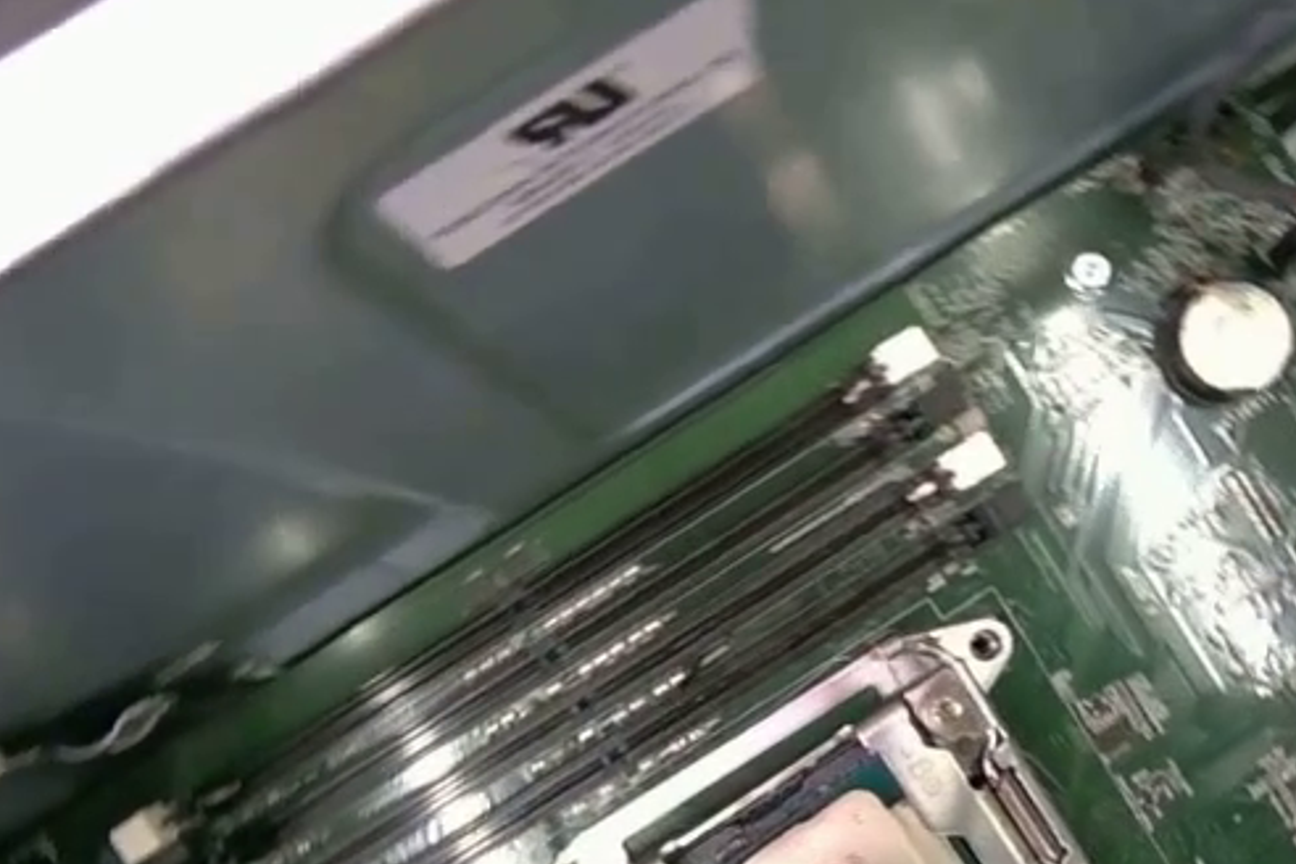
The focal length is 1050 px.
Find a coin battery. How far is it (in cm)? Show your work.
Position in the image: (1231, 338)
Opposite edges: (1165, 342), (1294, 342)
Apparent size = 1294 - 1165 = 129 px
Actual size ≈ 2.2 cm
Depth = focal length · actual size / apparent size = 1050 · 2.2 / 129 = 17.9 cm
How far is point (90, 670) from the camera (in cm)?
14.0
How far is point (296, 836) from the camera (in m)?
0.182
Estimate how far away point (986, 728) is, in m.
0.181
